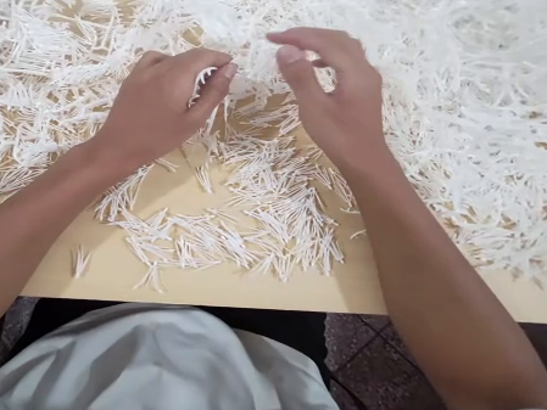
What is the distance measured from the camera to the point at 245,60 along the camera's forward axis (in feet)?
1.08

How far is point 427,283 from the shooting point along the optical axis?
322 millimetres

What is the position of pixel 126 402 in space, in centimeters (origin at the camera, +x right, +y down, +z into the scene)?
(-12.4, 21.4, 34.4)

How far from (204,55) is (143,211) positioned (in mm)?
170

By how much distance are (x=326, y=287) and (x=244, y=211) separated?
10.4cm

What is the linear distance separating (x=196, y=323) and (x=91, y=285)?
0.17 meters

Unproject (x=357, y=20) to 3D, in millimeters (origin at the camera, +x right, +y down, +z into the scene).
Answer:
(87, -250, 390)

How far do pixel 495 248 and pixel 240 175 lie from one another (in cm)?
24.1

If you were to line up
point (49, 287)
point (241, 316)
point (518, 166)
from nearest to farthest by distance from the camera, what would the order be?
point (49, 287)
point (518, 166)
point (241, 316)

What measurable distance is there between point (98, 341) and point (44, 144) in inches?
10.15

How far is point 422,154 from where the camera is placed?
402 mm

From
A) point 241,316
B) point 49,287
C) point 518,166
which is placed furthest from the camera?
point 241,316

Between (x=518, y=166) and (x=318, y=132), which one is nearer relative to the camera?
(x=318, y=132)

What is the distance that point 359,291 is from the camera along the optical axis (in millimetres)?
370

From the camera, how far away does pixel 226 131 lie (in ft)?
1.12

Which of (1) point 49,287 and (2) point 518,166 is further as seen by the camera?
(2) point 518,166

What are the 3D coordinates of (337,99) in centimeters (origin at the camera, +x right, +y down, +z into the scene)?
(4.4, -9.8, 27.5)

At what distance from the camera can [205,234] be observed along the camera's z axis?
325 mm

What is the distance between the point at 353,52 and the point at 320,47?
1.07 inches

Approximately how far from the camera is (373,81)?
0.29 metres

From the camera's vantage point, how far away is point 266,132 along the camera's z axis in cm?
35.5

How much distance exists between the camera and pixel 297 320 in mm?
518
